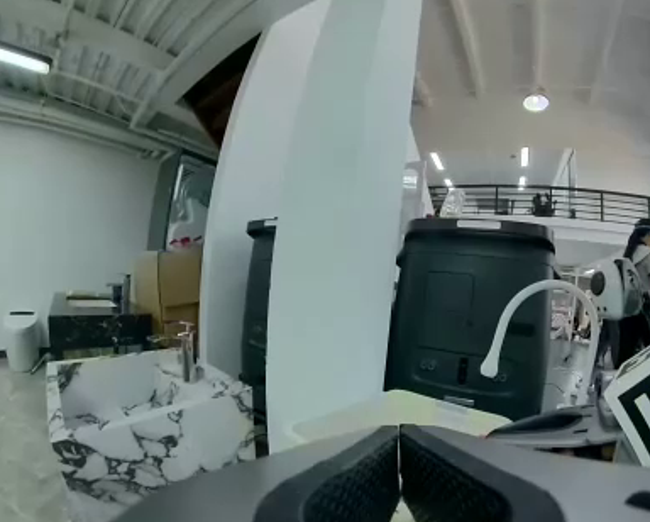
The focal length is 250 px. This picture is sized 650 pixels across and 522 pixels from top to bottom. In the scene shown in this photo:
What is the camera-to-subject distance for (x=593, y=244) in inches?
134.36

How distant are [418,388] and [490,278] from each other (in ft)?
1.42

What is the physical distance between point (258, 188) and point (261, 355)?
0.87 m

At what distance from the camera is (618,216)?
120.17 inches

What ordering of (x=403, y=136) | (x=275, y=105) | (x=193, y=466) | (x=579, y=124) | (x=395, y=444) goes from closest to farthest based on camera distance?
(x=395, y=444) < (x=193, y=466) < (x=403, y=136) < (x=275, y=105) < (x=579, y=124)

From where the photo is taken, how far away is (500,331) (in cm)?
33.9

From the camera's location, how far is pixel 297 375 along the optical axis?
0.57 meters

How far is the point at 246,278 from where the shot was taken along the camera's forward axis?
140.8 cm

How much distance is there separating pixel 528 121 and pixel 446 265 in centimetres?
594.6

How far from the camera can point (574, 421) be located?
0.404ft

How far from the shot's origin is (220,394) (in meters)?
0.57

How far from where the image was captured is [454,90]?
485.9cm

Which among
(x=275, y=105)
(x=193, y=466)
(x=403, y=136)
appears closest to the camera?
(x=193, y=466)

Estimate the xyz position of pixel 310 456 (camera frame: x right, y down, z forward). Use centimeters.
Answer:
(-0.8, 6.2, 7.0)

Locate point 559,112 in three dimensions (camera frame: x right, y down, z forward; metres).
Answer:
(4.605, -3.394, 3.622)

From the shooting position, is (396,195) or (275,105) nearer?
(396,195)

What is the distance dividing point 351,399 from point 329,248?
356 millimetres

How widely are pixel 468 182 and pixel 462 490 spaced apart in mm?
6589

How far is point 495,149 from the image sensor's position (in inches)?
181.31

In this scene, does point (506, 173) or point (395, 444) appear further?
point (506, 173)

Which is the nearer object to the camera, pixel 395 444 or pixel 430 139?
pixel 395 444

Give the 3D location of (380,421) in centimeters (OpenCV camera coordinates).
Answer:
(9.4, 30.9, 42.8)

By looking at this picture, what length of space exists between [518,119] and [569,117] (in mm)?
1122
